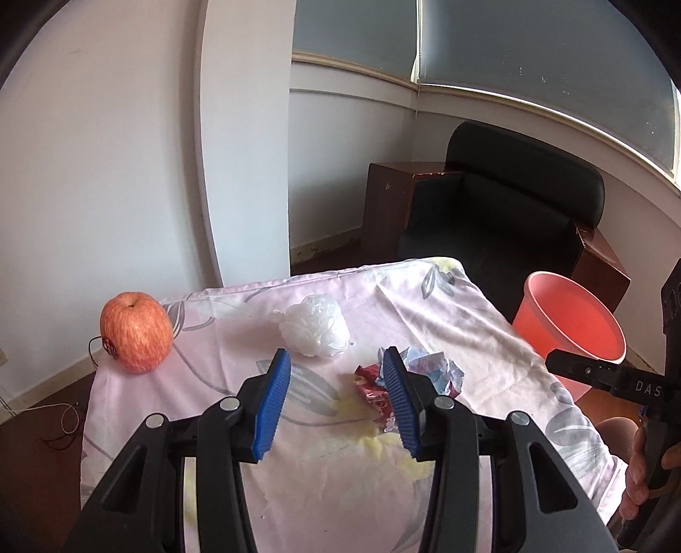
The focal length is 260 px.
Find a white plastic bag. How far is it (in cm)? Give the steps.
Location: (313, 327)
Opposite edges: (284, 340), (343, 317)
Size in the image = sqrt((343 - 284)^2 + (340 - 317)^2) = 63 px
Physical size: about 5.8 cm
Depth = focal length * physical size / size in the image = 260 * 5.8 / 63 = 23.9 cm
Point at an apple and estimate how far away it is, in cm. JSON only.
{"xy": [135, 329], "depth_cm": 18.3}
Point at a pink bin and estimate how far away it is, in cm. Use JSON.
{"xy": [559, 314], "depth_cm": 37.3}
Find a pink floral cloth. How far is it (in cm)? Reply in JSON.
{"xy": [339, 484], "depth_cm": 15.5}
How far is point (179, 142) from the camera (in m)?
0.576
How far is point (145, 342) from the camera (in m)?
0.190
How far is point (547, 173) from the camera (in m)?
0.771
